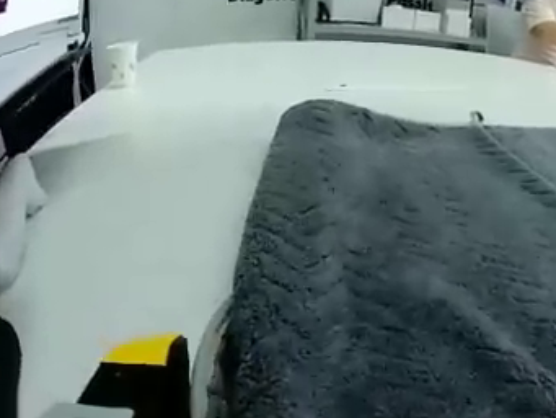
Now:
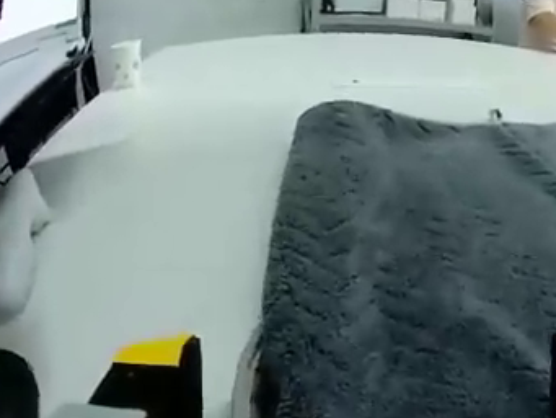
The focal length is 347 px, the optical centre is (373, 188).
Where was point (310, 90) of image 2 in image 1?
[298, 92]
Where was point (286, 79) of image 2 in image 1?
[275, 82]
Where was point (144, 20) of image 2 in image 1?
[141, 23]
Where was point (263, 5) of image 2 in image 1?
[260, 13]
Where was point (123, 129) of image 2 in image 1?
[116, 124]
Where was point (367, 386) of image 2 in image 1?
[328, 357]
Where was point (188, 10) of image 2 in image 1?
[185, 16]
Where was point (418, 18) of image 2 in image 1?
[412, 29]
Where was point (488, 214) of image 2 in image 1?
[461, 206]
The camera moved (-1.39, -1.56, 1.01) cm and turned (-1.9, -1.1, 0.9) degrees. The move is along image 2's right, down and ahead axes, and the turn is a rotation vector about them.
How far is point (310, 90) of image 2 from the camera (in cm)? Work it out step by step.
Same point in image 1: (298, 92)
Lens distortion: small
With the camera's turn undone = (298, 92) rotated by (1.9, 1.1, -0.9) degrees = (303, 81)
Shift in y = 81 - 90 = -9 px, too small to triangulate
Depth ≈ 48.8 cm
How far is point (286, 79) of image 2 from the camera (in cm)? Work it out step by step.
Same point in image 1: (275, 82)
Lens distortion: too large to triangulate
Depth ≈ 53.3 cm
